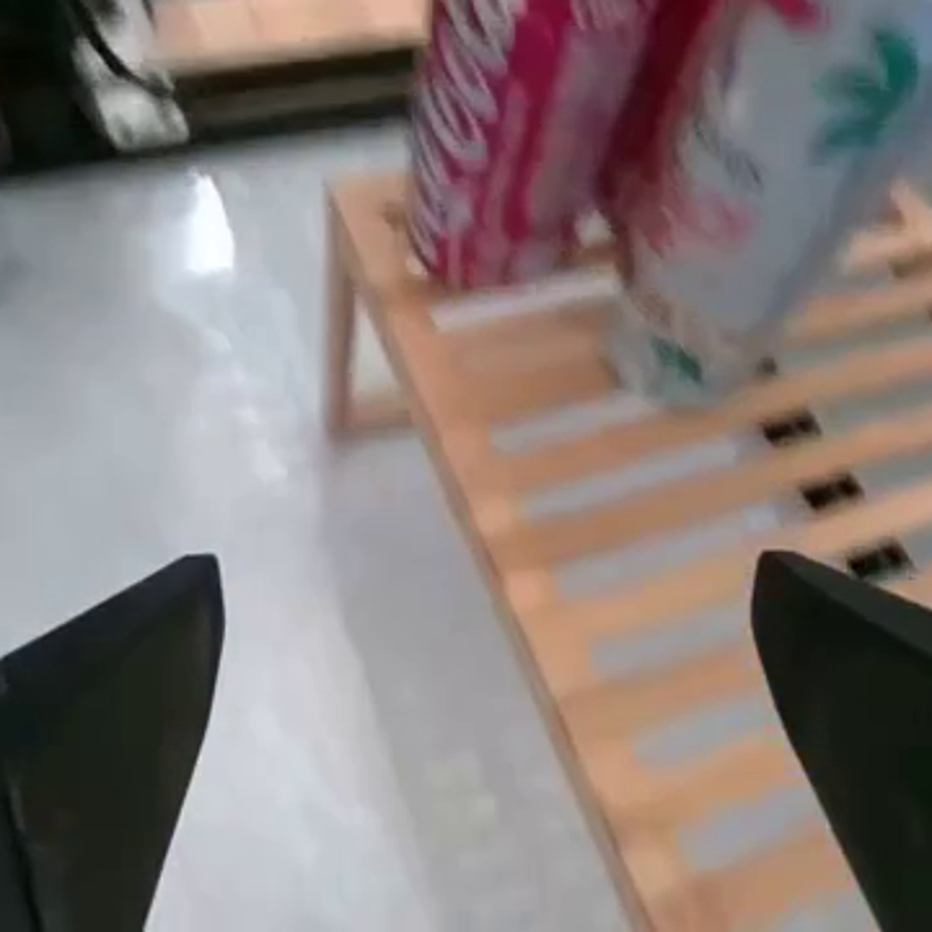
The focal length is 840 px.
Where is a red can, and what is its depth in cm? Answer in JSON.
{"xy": [529, 66], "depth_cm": 23.5}
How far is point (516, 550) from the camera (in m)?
0.265
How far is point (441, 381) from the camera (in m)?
0.295
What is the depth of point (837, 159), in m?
0.208
